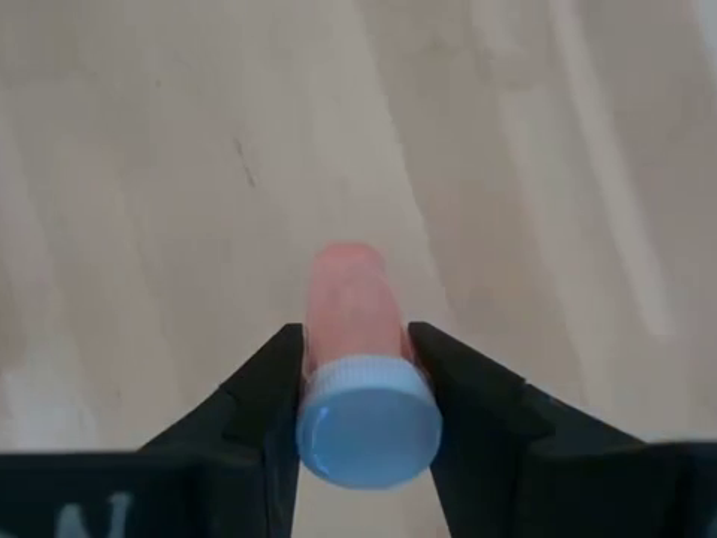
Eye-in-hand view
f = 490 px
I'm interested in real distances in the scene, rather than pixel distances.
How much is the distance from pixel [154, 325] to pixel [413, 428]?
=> 0.194 metres
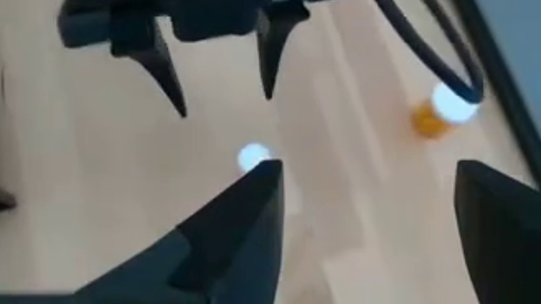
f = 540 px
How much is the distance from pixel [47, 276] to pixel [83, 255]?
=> 0.032 metres
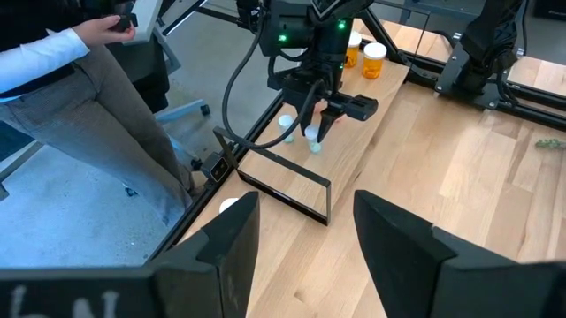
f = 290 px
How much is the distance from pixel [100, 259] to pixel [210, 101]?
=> 1.061 metres
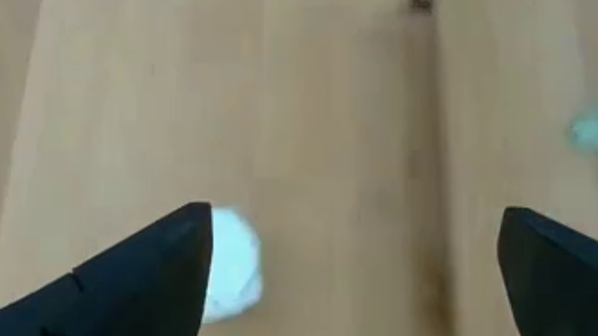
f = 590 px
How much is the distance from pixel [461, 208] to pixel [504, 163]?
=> 0.038 metres
